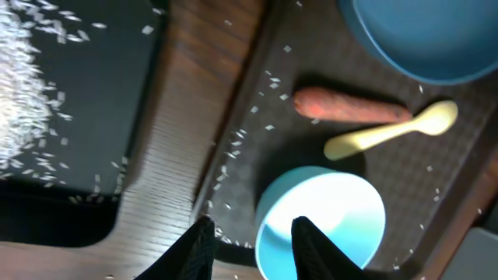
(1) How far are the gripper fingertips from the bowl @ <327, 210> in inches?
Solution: about 7.3 inches
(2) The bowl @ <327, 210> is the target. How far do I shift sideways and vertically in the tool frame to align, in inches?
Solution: 3.1 inches to the right and 4.2 inches down
